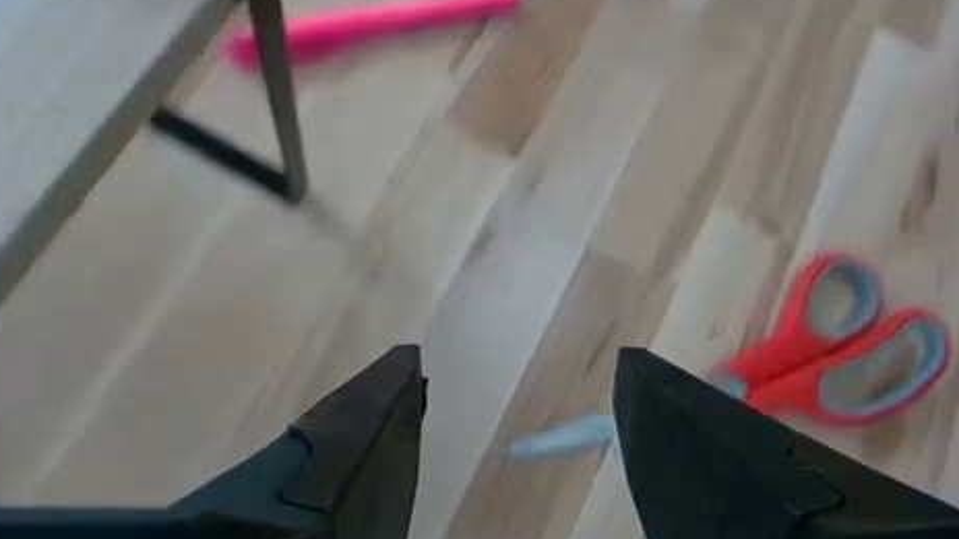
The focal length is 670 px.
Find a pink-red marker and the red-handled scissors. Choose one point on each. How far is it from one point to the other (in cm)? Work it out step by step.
Pink-red marker: at (321, 34), depth ≈ 29.7 cm
Red-handled scissors: at (844, 364), depth ≈ 28.6 cm
Offset across the image ≈ 27.0 cm
Depth offset = 29.7 − 28.6 = 1.1 cm
Total distance = √(offset across the image² + depth offset²) = √(27.0² + 1.1²) = 27.0 cm
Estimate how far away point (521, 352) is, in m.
0.28
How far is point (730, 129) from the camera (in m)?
0.32
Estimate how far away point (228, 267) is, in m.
0.27
